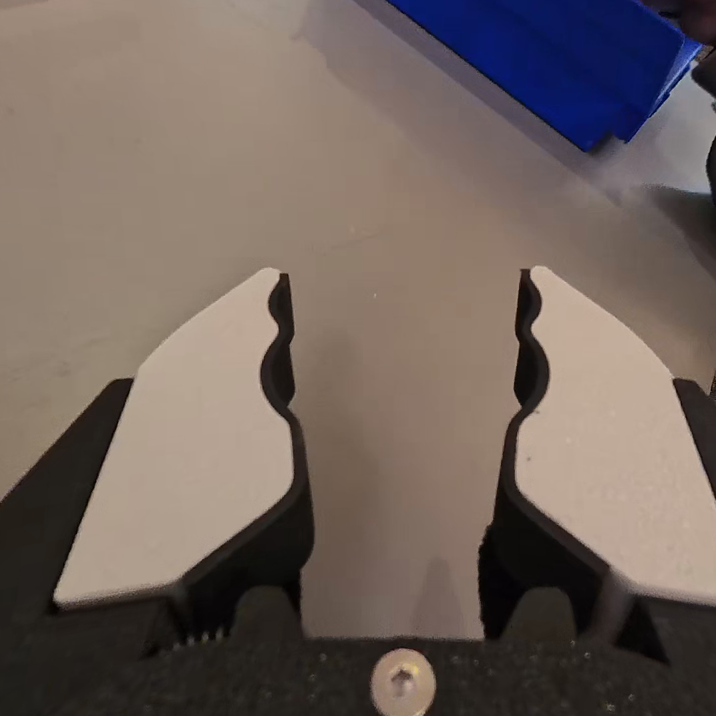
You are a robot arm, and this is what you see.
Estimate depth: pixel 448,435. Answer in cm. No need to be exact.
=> About 24 cm.
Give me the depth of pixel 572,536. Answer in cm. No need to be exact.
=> About 7 cm.
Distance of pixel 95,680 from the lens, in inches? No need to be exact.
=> About 2 in.
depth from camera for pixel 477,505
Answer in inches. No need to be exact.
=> About 9 in.
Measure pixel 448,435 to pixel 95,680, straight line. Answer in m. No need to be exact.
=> About 0.19 m.
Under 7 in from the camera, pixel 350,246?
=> No.
